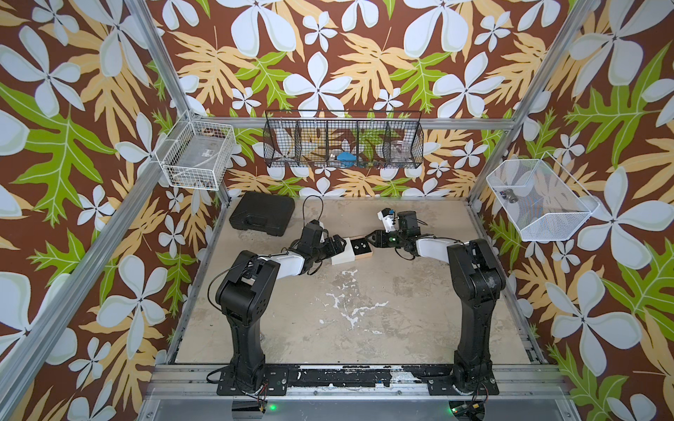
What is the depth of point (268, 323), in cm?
87.5
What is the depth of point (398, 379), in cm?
76.5
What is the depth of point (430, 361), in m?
0.798
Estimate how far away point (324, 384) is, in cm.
75.9
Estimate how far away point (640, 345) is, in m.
0.557
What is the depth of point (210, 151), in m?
0.876
